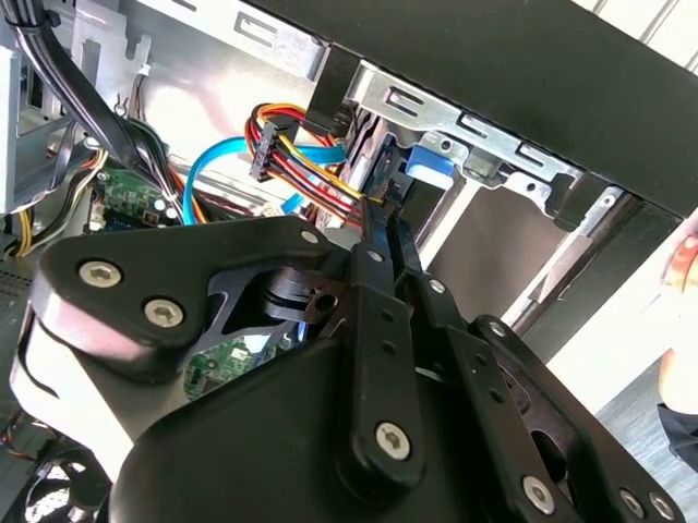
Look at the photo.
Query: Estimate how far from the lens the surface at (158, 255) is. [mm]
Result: 81 mm
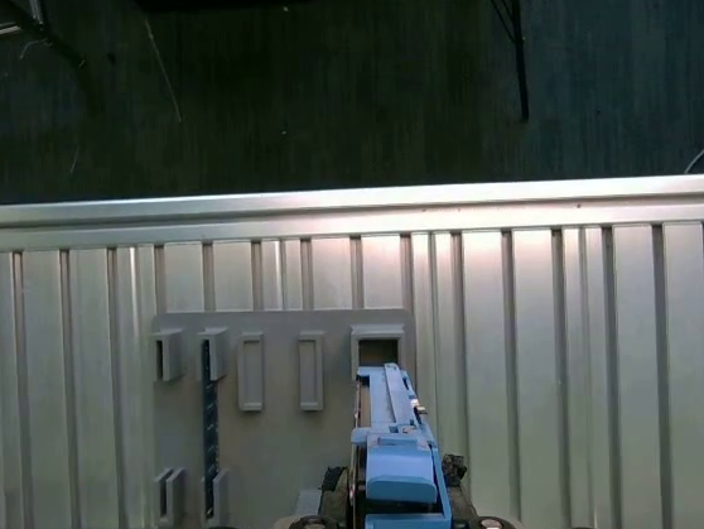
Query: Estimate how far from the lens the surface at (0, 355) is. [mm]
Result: 406 mm
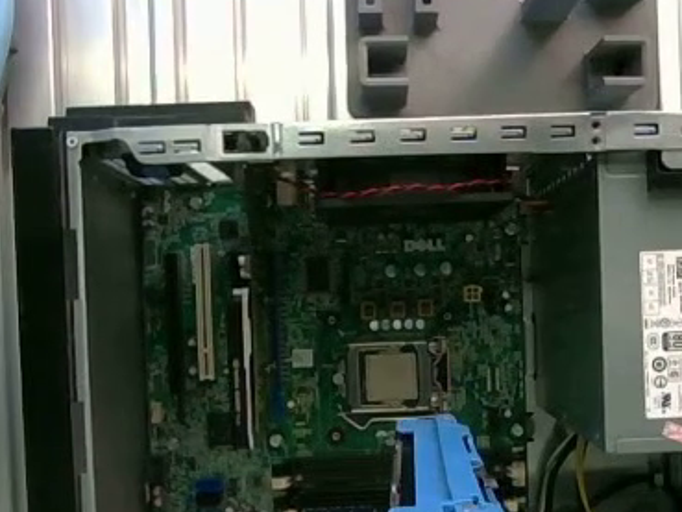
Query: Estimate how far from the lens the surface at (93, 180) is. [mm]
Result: 359 mm
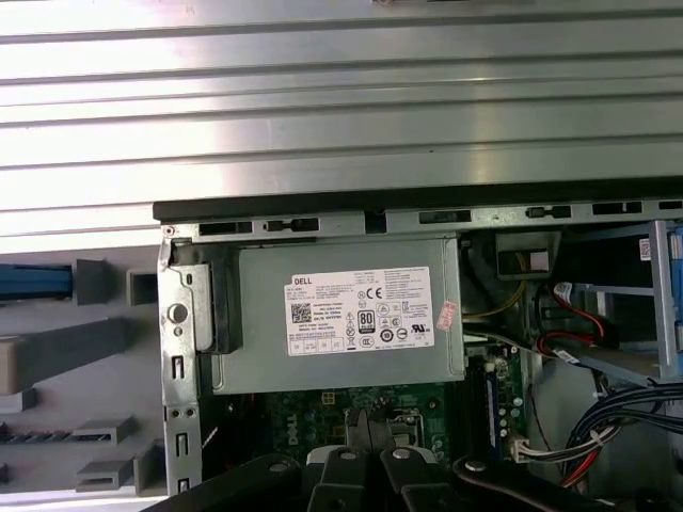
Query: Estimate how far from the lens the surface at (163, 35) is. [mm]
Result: 383 mm
